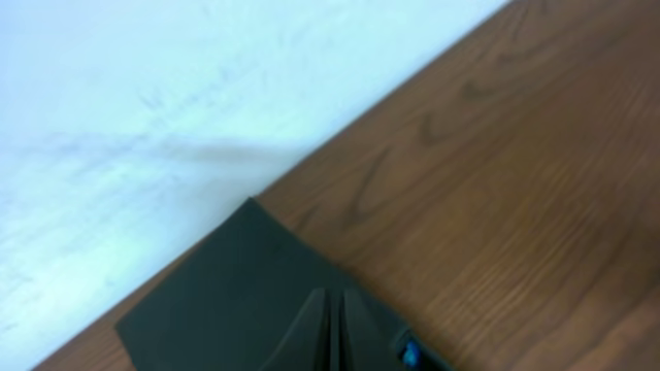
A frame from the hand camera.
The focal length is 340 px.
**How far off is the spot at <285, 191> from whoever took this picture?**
15.9 inches.

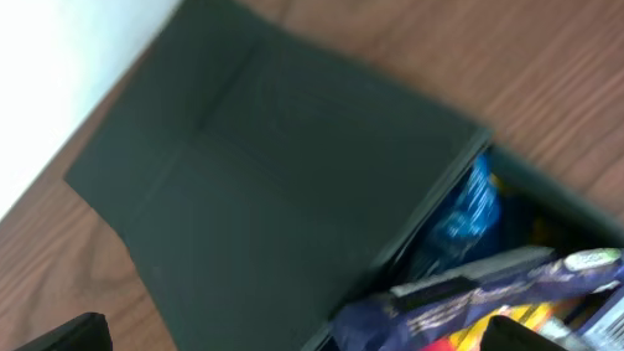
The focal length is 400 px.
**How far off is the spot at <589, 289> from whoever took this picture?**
7.4 inches.

